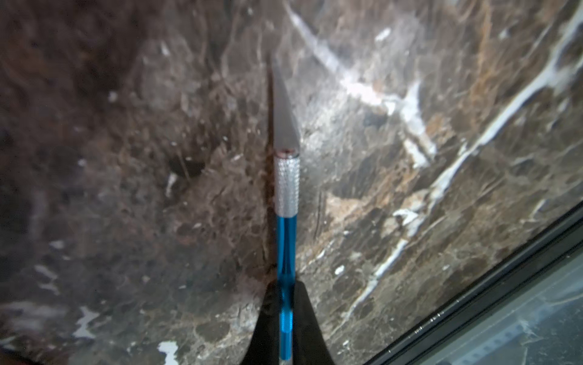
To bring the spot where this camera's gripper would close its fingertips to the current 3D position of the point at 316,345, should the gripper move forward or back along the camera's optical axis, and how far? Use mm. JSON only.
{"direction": "back", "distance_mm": 34}

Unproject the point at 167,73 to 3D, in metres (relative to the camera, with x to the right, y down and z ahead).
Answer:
(-0.029, -0.024, 0.051)

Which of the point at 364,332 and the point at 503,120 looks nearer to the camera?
the point at 503,120

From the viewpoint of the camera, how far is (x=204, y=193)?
67 millimetres

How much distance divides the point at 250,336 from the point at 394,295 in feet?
0.282

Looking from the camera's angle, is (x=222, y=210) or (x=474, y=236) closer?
(x=222, y=210)

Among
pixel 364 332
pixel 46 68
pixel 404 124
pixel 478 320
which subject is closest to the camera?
pixel 46 68

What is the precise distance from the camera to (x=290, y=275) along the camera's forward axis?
8.6 cm

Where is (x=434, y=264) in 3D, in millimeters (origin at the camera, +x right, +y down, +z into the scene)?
(84, 46, 115)

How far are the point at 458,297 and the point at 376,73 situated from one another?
0.160 meters

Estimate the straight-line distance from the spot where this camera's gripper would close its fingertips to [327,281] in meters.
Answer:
0.022

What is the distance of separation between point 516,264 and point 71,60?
0.233 m

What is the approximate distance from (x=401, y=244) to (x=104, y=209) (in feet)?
0.397

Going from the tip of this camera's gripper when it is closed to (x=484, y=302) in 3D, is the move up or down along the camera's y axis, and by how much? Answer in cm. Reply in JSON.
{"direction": "down", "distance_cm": 3.7}

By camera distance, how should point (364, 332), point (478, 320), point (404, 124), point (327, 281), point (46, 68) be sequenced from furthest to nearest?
point (478, 320) → point (364, 332) → point (327, 281) → point (404, 124) → point (46, 68)

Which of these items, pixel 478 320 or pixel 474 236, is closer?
pixel 474 236

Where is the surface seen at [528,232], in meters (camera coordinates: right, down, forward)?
(0.144, 0.031, 0.121)

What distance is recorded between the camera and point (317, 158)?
70 mm

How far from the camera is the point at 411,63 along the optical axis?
0.062 m

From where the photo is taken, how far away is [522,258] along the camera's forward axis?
0.435 feet

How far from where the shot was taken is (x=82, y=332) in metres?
0.084

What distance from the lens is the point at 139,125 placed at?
54 mm

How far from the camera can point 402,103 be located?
6.7cm

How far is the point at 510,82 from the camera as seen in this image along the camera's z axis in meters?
0.072

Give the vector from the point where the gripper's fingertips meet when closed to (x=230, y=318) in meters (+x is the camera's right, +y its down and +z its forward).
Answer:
(-0.027, 0.014, 0.005)

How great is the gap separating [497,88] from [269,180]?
8.6 cm
